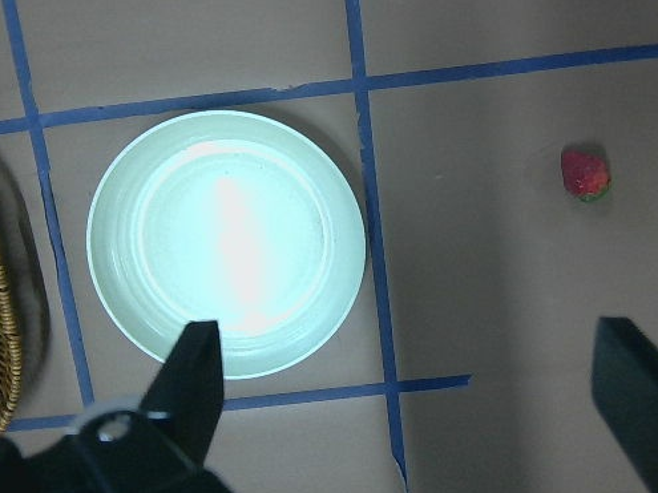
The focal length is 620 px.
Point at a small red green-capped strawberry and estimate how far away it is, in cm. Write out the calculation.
Position in the image: (585, 173)
Opposite edges: (586, 153), (586, 201)
Span in the image = 201 - 153 = 48 px
True span ~ 3.4 cm
Depth = focal length * true span / span in the image = 620 * 3.4 / 48 = 43.9 cm
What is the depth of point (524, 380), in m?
0.489
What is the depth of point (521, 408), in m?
0.494
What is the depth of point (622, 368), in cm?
13.0
